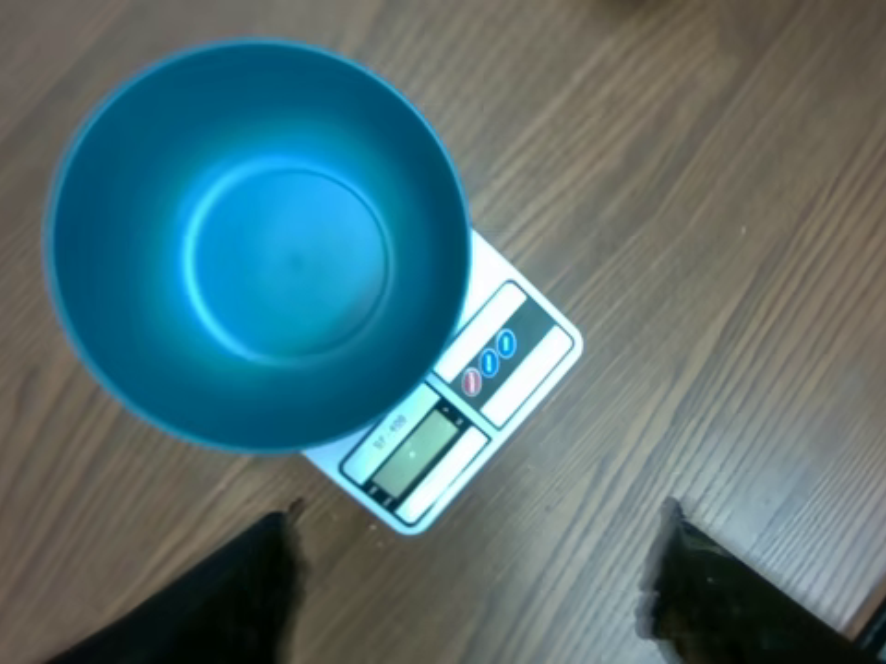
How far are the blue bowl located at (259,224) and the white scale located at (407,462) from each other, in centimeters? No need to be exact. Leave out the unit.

15

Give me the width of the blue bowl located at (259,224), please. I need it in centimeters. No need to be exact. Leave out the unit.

17

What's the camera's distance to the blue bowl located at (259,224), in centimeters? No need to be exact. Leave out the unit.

30

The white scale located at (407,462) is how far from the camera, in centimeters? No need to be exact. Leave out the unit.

33

